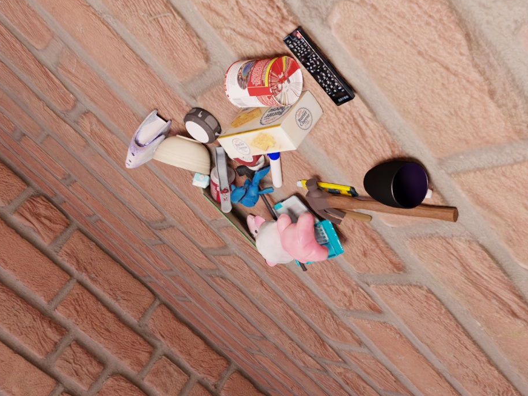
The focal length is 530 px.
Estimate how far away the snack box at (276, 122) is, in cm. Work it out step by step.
Edges: (220, 145), (323, 112)
True size ≈ 21.0 cm
Size in the image = √((323 − 220)² + (145 − 112)²) = 108 px
Depth = focal length × true size ÷ size in the image = 530 × 21.0 ÷ 108 = 103.1 cm
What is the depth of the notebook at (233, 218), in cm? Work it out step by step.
Edges: (201, 189), (254, 241)
True size ≈ 21.2 cm
Size in the image = √((254 − 201)² + (241 − 189)²) = 74 px
Depth = focal length × true size ÷ size in the image = 530 × 21.2 ÷ 74 = 151.8 cm
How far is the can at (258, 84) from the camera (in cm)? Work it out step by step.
Edges: (224, 86), (302, 79)
True size ≈ 14.3 cm
Size in the image = √((302 − 224)² + (86 − 79)²) = 78 px
Depth = focal length × true size ÷ size in the image = 530 × 14.3 ÷ 78 = 97.2 cm
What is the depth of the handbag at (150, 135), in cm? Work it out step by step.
Edges: (161, 117), (127, 168)
True size ≈ 16.2 cm
Size in the image = √((161 − 127)² + (168 − 117)²) = 61 px
Depth = focal length × true size ÷ size in the image = 530 × 16.2 ÷ 61 = 140.8 cm
